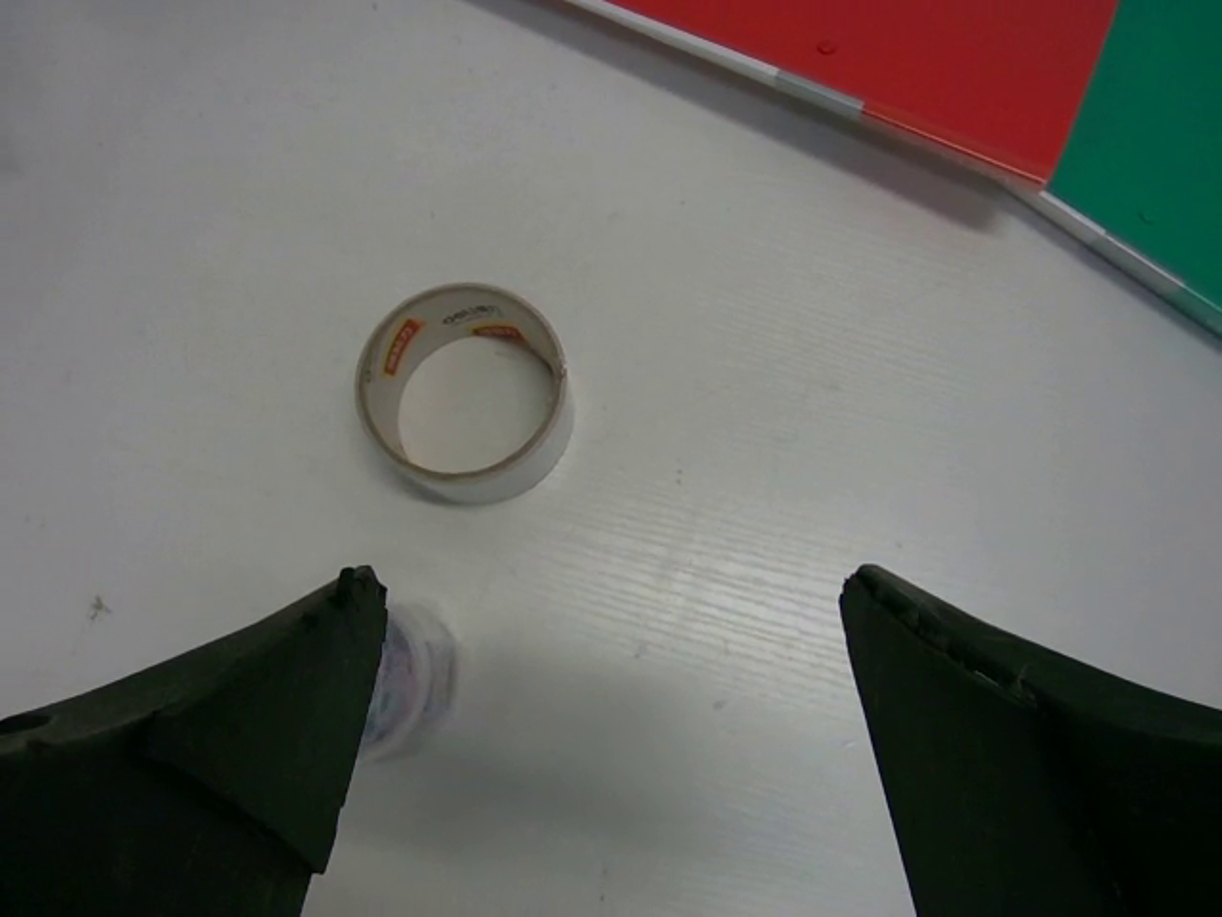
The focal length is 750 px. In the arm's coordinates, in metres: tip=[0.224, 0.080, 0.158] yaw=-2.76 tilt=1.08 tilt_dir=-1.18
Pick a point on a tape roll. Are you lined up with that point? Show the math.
Tape roll: pixel (464, 392)
Where the gripper would land, going straight down: (621, 617)
Gap right in the image ≈ -0.070 m
Gap up in the image ≈ 0.100 m
Image right, in the arm's axes = (cos(yaw), sin(yaw)) = (cos(-2.76), sin(-2.76)) = (-0.928, -0.372)
Image up, in the arm's axes = (-sin(yaw), cos(yaw)) = (0.372, -0.928)
Move = gap right · image right + gap up · image up = -0.070 · (-0.928, -0.372) + 0.100 · (0.372, -0.928) = (0.102, -0.067) m
Target = tip + move = (0.224, 0.080) + (0.102, -0.067) = (0.326, 0.013) m
Length of the move = √(0.102² + (-0.067)²) = 0.122 m
Lined up (within 0.02 m)? 0.122 ≥ 0.02, so no
